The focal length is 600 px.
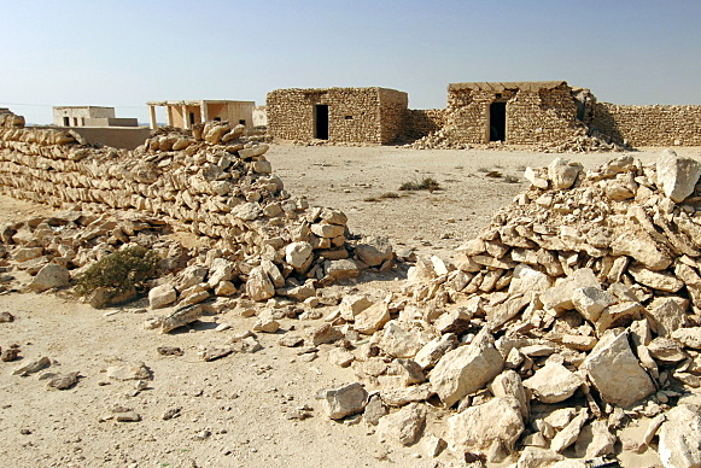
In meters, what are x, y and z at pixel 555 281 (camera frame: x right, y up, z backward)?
(1.54, -0.36, -4.34)

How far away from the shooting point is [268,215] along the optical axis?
676 centimetres

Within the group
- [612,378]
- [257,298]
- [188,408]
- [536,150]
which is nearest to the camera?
[612,378]

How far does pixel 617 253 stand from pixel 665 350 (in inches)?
33.3

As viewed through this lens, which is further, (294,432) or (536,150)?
(536,150)

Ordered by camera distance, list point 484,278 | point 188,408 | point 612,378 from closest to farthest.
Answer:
point 612,378
point 188,408
point 484,278

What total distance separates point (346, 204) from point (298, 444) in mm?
7619

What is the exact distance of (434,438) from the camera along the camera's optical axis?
3.37m

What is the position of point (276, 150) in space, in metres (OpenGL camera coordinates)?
(-2.67, 3.11, -23.36)

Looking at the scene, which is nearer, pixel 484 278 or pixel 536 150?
pixel 484 278

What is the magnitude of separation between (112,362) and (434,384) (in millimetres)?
2670

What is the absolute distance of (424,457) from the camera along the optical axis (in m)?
3.28

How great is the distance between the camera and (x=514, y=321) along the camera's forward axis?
4.15 metres

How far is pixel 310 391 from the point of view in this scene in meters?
4.18

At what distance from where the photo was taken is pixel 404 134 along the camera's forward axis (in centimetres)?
2462

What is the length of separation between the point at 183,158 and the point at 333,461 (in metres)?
5.42

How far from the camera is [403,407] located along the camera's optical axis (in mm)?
3735

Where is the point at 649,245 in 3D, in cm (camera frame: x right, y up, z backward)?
(203, -7, -385)

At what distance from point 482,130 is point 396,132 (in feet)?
12.3

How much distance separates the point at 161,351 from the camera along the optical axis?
4995 mm

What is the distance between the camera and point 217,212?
7.15 m

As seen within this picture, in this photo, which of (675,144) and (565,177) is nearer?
(565,177)

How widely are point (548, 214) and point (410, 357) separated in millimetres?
1603
